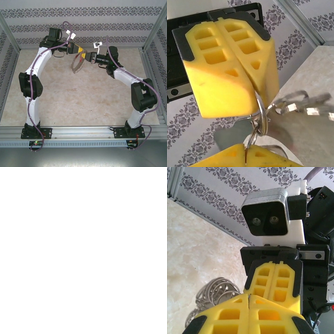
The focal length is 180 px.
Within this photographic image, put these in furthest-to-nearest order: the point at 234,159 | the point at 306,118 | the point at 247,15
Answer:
the point at 306,118
the point at 247,15
the point at 234,159

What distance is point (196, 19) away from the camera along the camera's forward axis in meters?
0.13

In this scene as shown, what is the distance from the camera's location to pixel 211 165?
70mm

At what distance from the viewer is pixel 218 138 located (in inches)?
29.67

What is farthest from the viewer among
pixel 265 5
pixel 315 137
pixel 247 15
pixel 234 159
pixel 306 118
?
pixel 265 5

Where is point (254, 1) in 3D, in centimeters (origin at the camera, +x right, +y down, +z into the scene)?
(1.4, -30.5, 68.1)

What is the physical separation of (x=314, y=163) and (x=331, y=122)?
4.15 inches

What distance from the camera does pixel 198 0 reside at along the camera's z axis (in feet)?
0.42

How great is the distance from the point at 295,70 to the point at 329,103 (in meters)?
0.32

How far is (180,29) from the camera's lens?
4.36 inches

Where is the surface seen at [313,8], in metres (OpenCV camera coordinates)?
(0.217, -0.257, 0.630)

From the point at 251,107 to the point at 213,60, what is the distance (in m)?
0.03

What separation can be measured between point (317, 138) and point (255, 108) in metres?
0.41

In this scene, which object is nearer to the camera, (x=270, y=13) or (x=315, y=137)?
(x=315, y=137)

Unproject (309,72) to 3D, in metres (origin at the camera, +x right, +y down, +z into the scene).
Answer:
(0.210, -0.040, 0.654)

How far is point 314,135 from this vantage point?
1.478 feet

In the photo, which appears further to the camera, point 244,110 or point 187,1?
point 187,1

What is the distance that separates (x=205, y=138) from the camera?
74.4 centimetres

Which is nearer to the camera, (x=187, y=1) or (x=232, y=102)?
(x=232, y=102)

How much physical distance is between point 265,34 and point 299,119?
463mm

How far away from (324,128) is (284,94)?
0.832ft

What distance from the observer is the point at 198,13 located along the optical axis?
130mm

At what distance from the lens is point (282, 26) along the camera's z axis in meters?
0.73
